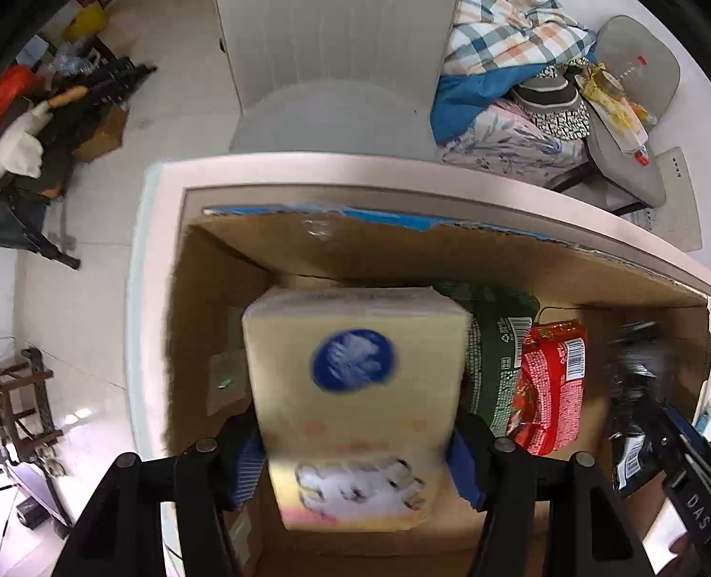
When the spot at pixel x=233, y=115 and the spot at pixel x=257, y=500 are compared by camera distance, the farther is the spot at pixel x=233, y=115.
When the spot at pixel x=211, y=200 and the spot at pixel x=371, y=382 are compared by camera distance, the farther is the spot at pixel x=211, y=200.
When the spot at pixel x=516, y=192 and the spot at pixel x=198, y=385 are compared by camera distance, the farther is the spot at pixel x=516, y=192.
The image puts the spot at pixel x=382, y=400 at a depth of 3.4 in.
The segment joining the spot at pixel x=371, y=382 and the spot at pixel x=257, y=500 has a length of 6.7 in.
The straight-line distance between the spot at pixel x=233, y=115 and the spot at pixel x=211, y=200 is 40.3 in.
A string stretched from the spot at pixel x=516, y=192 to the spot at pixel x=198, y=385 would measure 9.4 in.
